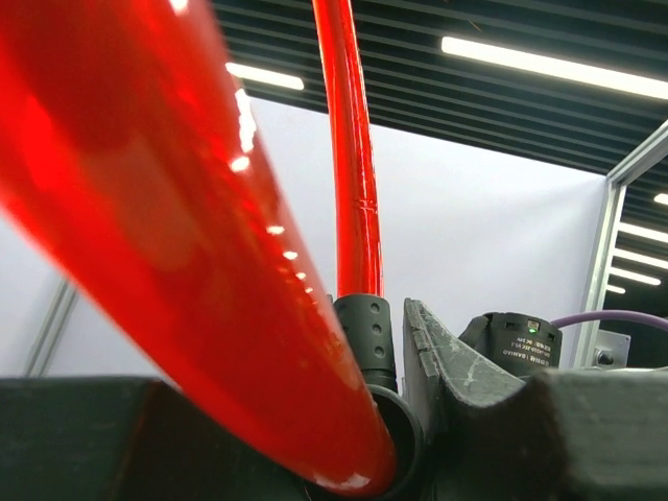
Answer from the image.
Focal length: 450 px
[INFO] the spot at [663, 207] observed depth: 313cm
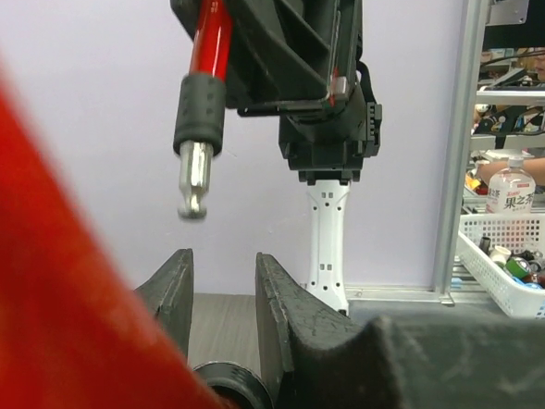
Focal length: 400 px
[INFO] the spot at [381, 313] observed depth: 82cm
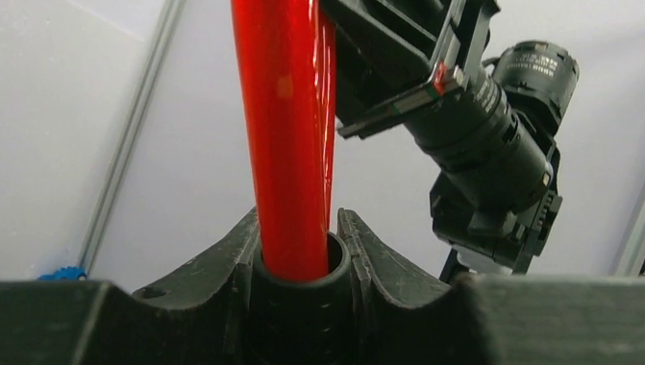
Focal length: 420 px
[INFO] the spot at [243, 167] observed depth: 89cm
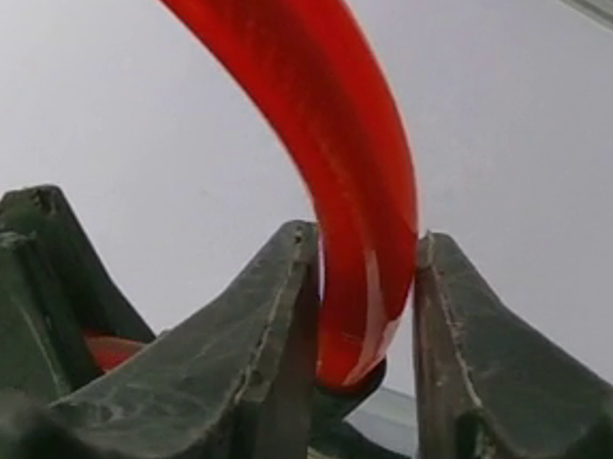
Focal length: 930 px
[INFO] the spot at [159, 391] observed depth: 9cm
